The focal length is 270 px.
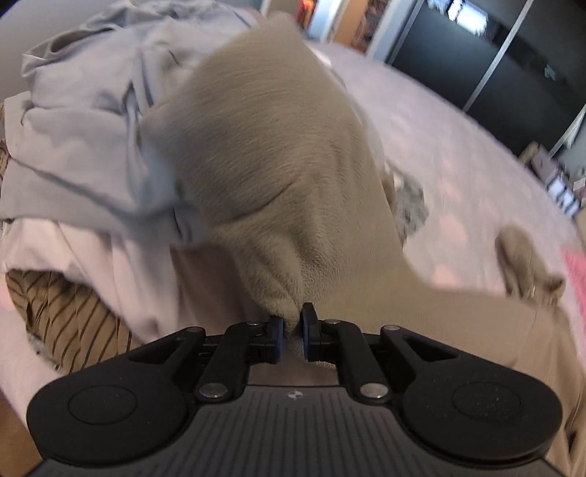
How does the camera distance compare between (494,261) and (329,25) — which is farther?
(329,25)

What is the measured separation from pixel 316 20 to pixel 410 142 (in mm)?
3158

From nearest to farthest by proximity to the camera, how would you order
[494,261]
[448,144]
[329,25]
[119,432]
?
[119,432], [494,261], [448,144], [329,25]

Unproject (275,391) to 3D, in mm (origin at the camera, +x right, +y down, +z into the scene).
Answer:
(-5, 36, 62)

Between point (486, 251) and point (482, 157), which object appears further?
point (482, 157)

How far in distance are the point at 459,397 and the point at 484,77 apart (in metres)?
2.488

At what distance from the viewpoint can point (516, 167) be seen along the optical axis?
103.8cm

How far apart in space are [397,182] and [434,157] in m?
0.291

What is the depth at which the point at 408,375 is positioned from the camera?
70 millimetres

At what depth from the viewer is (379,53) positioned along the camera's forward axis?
1.787 metres

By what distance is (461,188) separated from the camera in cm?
63.2

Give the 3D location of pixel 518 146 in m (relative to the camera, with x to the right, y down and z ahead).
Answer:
(1.917, -0.863, 1.664)

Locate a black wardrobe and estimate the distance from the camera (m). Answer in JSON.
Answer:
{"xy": [476, 55], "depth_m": 1.402}

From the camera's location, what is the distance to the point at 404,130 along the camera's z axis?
720 millimetres

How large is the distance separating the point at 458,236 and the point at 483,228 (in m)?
0.141

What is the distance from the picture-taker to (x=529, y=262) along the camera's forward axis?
47.5 cm

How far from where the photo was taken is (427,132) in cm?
77.8

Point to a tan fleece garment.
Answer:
[278,176]

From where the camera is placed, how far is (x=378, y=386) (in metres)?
0.062
